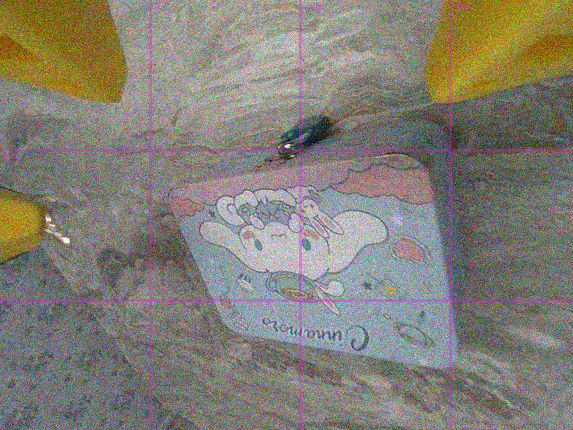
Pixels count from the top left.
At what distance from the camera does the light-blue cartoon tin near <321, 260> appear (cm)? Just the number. 19.8
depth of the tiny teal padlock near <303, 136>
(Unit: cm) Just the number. 22.0
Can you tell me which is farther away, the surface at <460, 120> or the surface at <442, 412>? surface at <442, 412>
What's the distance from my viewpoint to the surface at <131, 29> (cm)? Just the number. 28.6
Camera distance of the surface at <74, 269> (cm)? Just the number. 59.9
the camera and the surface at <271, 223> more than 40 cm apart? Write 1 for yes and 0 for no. 0
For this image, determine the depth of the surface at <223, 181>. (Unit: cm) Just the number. 20.8
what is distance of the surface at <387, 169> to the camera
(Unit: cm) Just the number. 15.4
